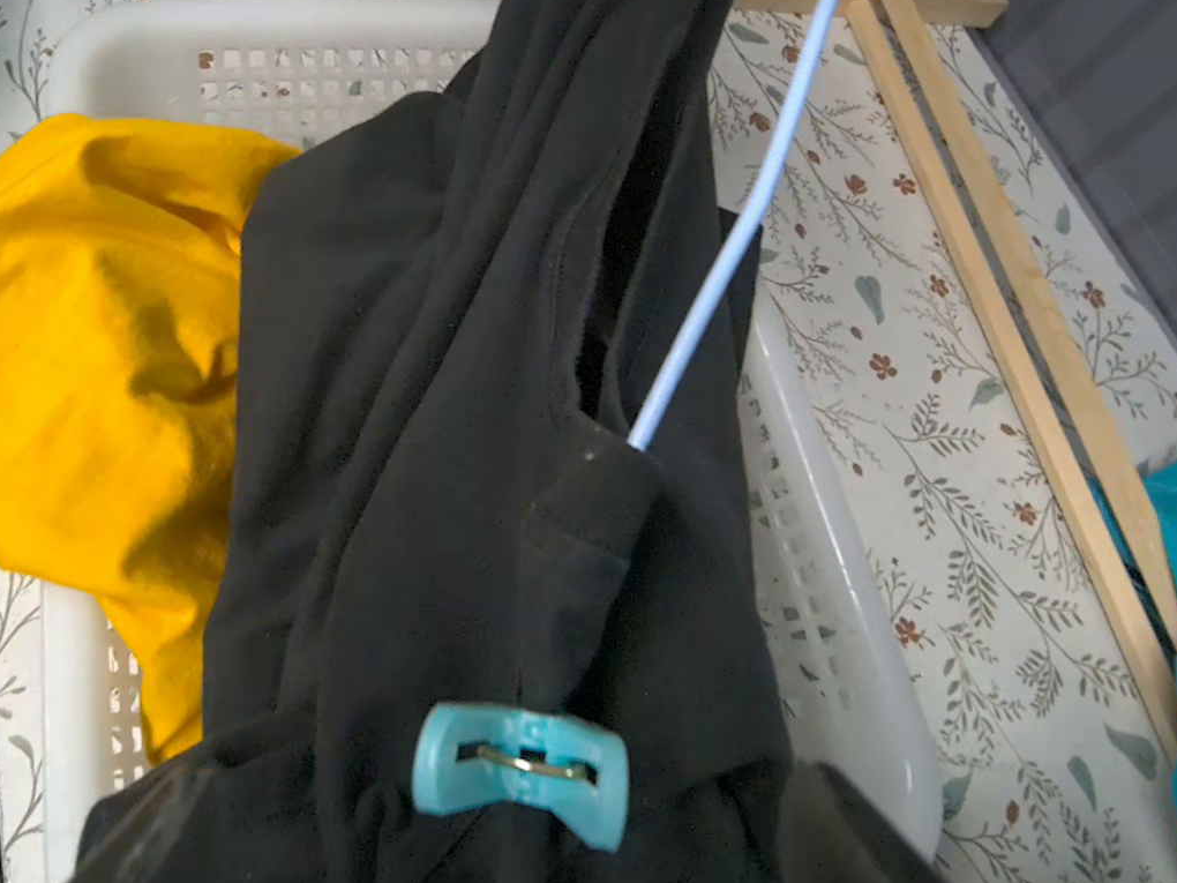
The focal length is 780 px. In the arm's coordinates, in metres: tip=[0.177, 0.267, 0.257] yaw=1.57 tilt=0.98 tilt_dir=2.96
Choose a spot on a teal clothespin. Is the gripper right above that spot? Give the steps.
Teal clothespin: at (497, 753)
Spot straight below the gripper: (456, 811)
Offset right in the picture ~ 0.007 m
Offset up in the picture ~ 0.009 m
Picture right, in the arm's axes = (cos(yaw), sin(yaw)) = (cos(1.57), sin(1.57)) = (0.001, 1.000)
Picture up, in the arm's axes = (-sin(yaw), cos(yaw)) = (-1.000, 0.001)
Move = offset right * picture right + offset up * picture up = 0.007 * (0.001, 1.000) + 0.009 * (-1.000, 0.001) = (-0.009, 0.007) m
New position = tip + move = (0.177, 0.267) + (-0.009, 0.007) = (0.168, 0.274) m
Distance to move = sqrt((-0.009)**2 + 0.007**2) = 0.011 m
Lined up (within 0.02 m)? 0.011 < 0.02, so yes
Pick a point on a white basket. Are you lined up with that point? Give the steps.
White basket: at (283, 66)
Spot straight below the gripper: (456, 811)
Offset right in the picture ~ -0.066 m
Offset up in the picture ~ 0.263 m
Picture right, in the arm's axes = (cos(yaw), sin(yaw)) = (cos(1.57), sin(1.57)) = (0.001, 1.000)
Picture up, in the arm's axes = (-sin(yaw), cos(yaw)) = (-1.000, 0.001)
Move = offset right * picture right + offset up * picture up = -0.066 * (0.001, 1.000) + 0.263 * (-1.000, 0.001) = (-0.263, -0.066) m
New position = tip + move = (0.177, 0.267) + (-0.263, -0.066) = (-0.086, 0.201) m
Distance to move = sqrt((-0.263)**2 + (-0.066)**2) = 0.271 m
Lined up (within 0.02 m)? 0.271 >= 0.02, so no
